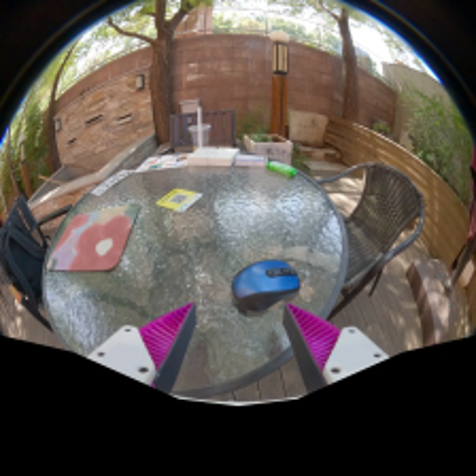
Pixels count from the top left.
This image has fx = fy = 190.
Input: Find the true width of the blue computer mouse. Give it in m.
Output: 0.06 m
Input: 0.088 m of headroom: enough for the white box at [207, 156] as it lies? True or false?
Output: true
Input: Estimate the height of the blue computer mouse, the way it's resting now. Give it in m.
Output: 0.03 m
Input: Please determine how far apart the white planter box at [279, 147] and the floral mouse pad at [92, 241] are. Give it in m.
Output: 1.78 m
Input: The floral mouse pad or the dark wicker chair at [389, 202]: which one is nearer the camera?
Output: the floral mouse pad
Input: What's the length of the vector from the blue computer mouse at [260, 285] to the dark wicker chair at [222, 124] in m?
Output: 1.26 m
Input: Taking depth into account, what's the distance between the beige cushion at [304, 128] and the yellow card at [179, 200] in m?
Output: 3.47 m
